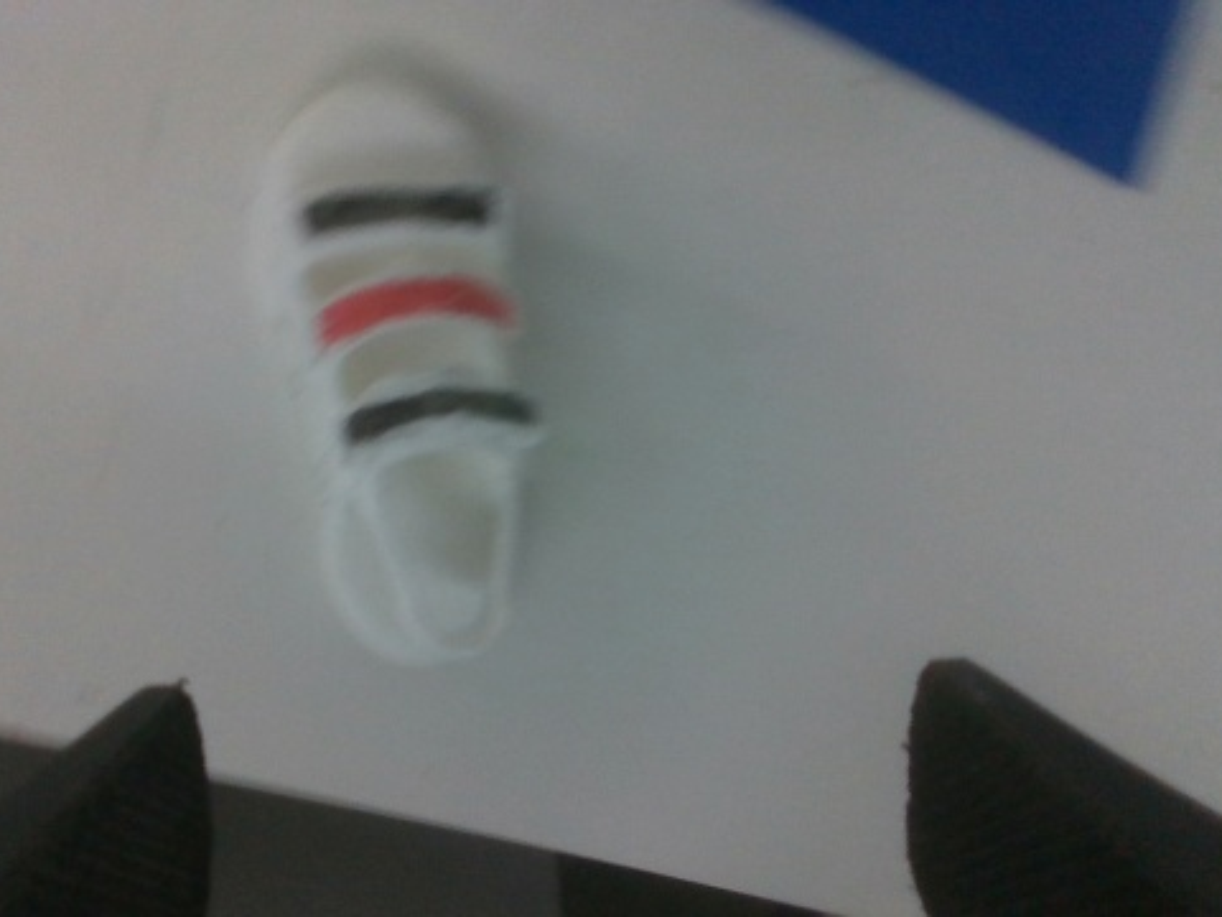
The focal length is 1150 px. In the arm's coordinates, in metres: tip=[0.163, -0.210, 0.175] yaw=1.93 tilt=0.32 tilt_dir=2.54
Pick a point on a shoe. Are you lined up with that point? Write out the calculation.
Shoe: at (406, 370)
Going straight down, the gripper lands at: (396, 495)
Offset right in the picture ≈ 0.003 m
Offset up in the picture ≈ 0.026 m
Picture right, in the arm's axes = (cos(yaw), sin(yaw)) = (cos(1.93), sin(1.93)) = (-0.352, 0.936)
Picture up, in the arm's axes = (-sin(yaw), cos(yaw)) = (-0.936, -0.352)
Move = offset right × picture right + offset up × picture up = 0.003 × (-0.352, 0.936) + 0.026 × (-0.936, -0.352) = (-0.025, -0.006) m
Target = tip + move = (0.163, -0.210) + (-0.025, -0.006) = (0.138, -0.216) m
Length of the move = √((-0.025)² + (-0.006)²) = 0.026 m
Lined up (within 0.02 m)? 0.026 ≥ 0.02, so no
